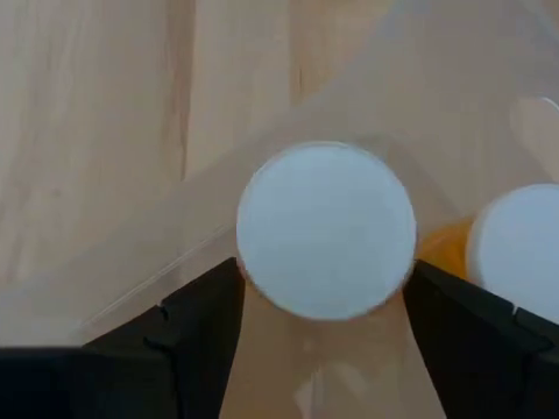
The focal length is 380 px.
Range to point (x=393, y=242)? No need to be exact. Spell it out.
eighty-one millimetres
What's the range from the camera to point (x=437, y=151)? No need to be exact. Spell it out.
one hundred eighty-five millimetres
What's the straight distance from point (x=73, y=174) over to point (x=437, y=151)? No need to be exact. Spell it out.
one hundred seventy-four millimetres
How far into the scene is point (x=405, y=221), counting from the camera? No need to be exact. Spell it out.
eighty-two millimetres
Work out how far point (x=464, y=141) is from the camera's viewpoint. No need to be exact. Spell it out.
one hundred eighty-seven millimetres
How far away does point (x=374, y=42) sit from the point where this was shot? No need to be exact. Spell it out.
one hundred ninety-six millimetres
